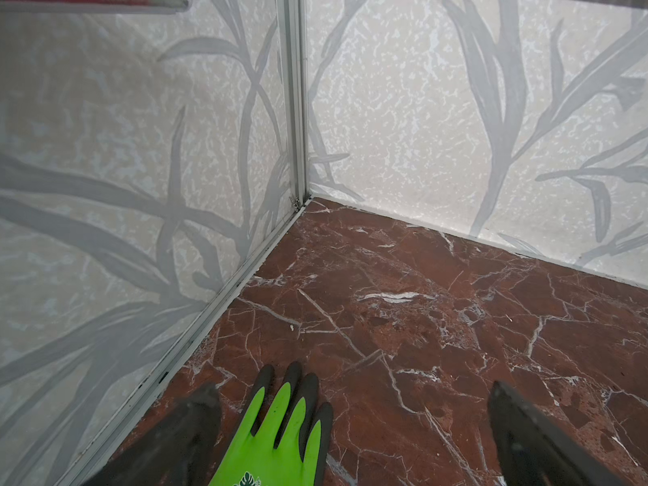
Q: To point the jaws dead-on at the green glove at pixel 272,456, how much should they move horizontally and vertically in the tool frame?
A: left by 7.5 centimeters, down by 19.7 centimeters
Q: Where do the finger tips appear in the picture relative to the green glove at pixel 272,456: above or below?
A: above
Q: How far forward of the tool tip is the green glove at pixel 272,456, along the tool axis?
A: about 8.5 centimeters
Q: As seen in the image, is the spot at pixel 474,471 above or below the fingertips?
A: below
